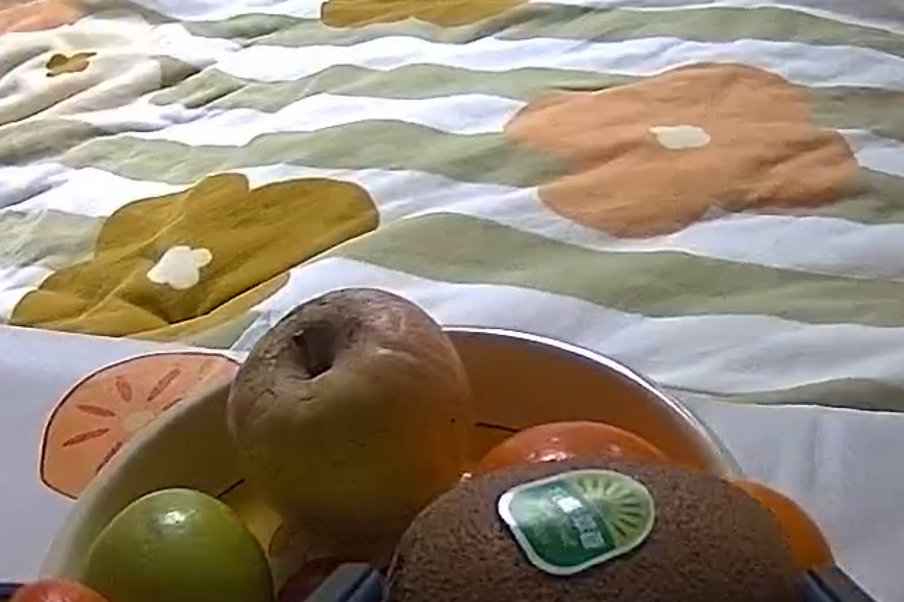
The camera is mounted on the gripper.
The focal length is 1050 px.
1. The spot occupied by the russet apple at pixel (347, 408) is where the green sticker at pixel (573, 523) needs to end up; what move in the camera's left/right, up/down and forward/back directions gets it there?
left: 0.061 m / up: 0.004 m / forward: 0.145 m
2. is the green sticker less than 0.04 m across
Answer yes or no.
yes
